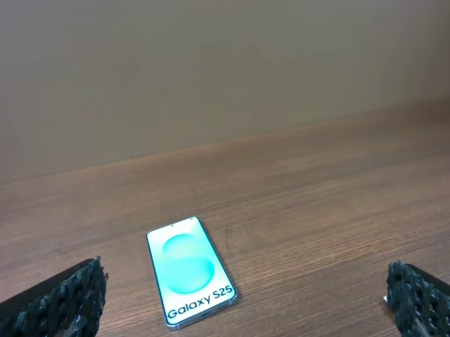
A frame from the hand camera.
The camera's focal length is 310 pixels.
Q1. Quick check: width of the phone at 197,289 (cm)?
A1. Roughly 6.9 cm.

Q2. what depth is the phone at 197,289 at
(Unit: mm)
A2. Estimated at 299 mm.

